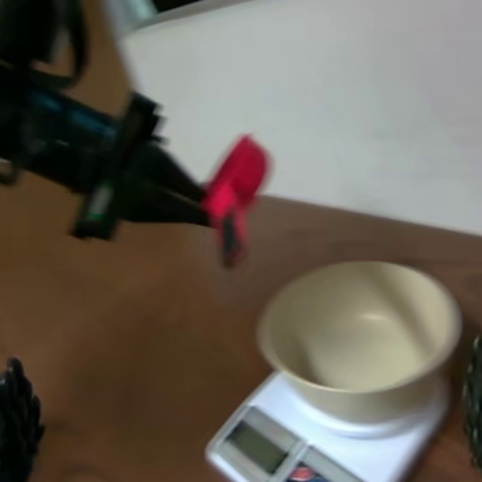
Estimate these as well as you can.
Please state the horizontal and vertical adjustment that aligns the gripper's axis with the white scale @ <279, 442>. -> right by 1.4 inches and down by 10.3 inches
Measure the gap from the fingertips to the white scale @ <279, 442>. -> around 13.3 inches
